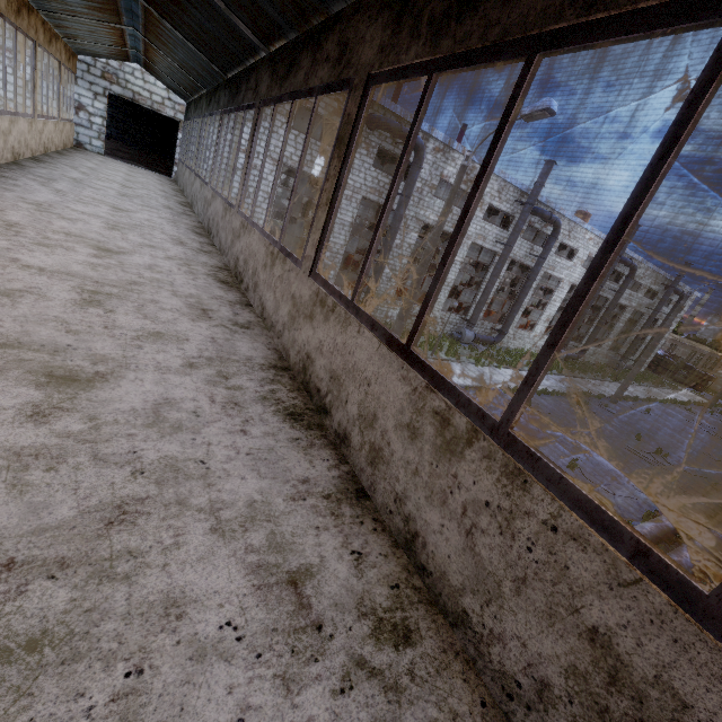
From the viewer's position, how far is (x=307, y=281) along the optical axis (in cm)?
315

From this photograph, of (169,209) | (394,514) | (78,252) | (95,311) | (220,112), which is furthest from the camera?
(169,209)

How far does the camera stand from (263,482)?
195 cm

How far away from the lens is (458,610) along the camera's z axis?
5.07 feet

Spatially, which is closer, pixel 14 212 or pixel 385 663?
pixel 385 663

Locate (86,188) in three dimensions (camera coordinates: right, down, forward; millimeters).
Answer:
(-5567, -3487, 7316)

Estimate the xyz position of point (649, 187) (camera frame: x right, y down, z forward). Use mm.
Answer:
(899, -540, 1126)

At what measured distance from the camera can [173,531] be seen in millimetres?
1530

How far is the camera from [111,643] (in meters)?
1.14

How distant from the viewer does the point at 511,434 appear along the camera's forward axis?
4.72ft

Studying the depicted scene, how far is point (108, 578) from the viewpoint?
130 centimetres

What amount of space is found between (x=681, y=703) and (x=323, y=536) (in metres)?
1.32

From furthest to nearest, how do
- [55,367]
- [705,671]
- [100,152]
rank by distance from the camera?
[100,152], [55,367], [705,671]

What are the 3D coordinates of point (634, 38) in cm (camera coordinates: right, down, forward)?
(92, -109, 122)

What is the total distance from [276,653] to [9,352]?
2.31 meters

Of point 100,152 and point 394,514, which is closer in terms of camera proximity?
point 394,514

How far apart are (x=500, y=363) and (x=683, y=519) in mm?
14312

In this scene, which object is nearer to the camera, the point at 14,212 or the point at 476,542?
the point at 476,542

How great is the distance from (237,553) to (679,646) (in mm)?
1494

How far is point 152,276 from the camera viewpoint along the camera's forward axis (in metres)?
4.15

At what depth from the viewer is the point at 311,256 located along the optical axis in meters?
3.12

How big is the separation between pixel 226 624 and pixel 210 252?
597 cm

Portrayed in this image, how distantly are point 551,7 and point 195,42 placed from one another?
25.2 feet
